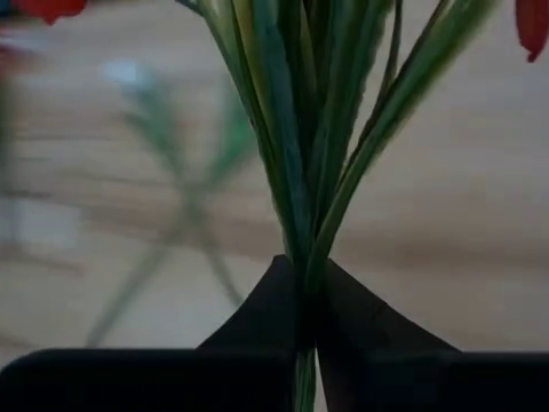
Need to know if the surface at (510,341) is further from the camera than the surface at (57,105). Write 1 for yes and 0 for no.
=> 0
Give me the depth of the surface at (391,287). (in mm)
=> About 235 mm from the camera.
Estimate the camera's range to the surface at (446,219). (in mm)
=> Looks like 233 mm.
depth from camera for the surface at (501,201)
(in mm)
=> Maybe 224 mm.
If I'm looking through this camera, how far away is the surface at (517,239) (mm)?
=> Somewhere near 215 mm.
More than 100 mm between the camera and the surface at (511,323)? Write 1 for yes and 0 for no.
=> 1
